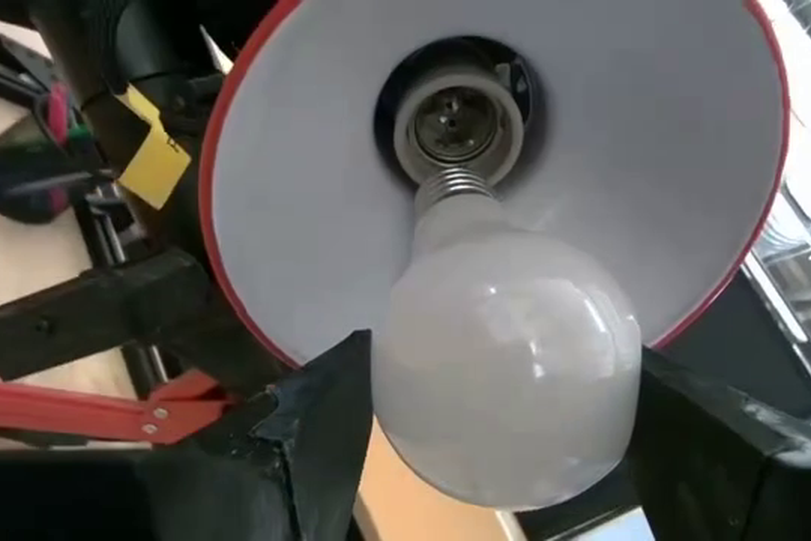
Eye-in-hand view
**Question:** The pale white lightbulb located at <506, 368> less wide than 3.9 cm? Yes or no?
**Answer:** No

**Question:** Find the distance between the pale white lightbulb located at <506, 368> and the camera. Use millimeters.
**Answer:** 84 mm

